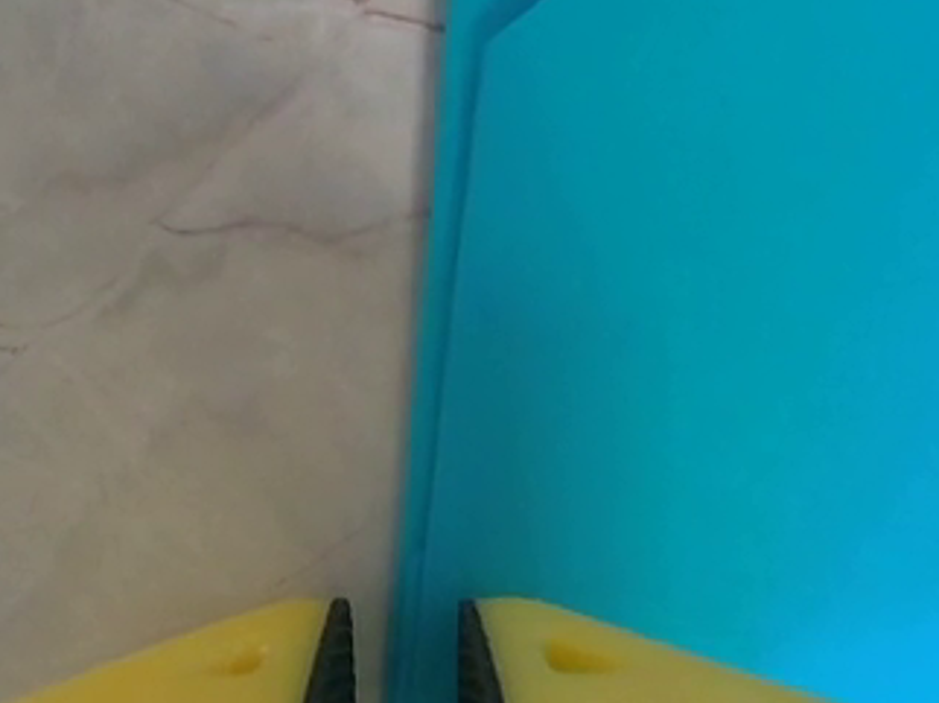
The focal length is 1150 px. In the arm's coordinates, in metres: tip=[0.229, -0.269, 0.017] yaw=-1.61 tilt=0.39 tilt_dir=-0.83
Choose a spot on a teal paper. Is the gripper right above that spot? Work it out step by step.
Teal paper: pixel (882, 307)
Spot straight below the gripper: (398, 645)
Gap right in the image ≈ 0.042 m
Gap up in the image ≈ 0.026 m
Image right, in the arm's axes = (cos(yaw), sin(yaw)) = (cos(-1.61), sin(-1.61)) = (-0.039, -0.999)
Image up, in the arm's axes = (-sin(yaw), cos(yaw)) = (0.999, -0.039)
Move = gap right × image right + gap up × image up = 0.042 × (-0.039, -0.999) + 0.026 × (0.999, -0.039) = (0.024, -0.043) m
Target = tip + move = (0.229, -0.269) + (0.024, -0.043) = (0.253, -0.312) m
Length of the move = √(0.024² + (-0.043)²) = 0.049 m
Lined up (within 0.02 m)? 0.049 ≥ 0.02, so no
